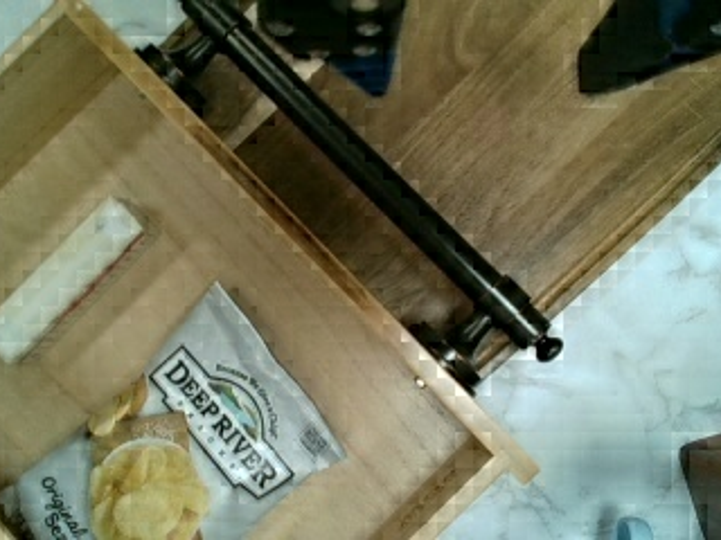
Report the depth value at the black bar handle seen at (x=372, y=181). Tell me briefly.
38.4 centimeters from the camera.
Report the depth value at the Deep River chip bag seen at (x=188, y=444). Tell me briefly.
40.2 centimeters from the camera.
Report the depth value at the spot at (x=665, y=183). Tell me briefly.
43.8 centimeters from the camera.
Report the depth value at the spot at (x=197, y=451). Tell me briefly.
40.0 centimeters from the camera.
Report the depth value at the spot at (x=93, y=442). Tell me briefly.
40.5 centimeters from the camera.
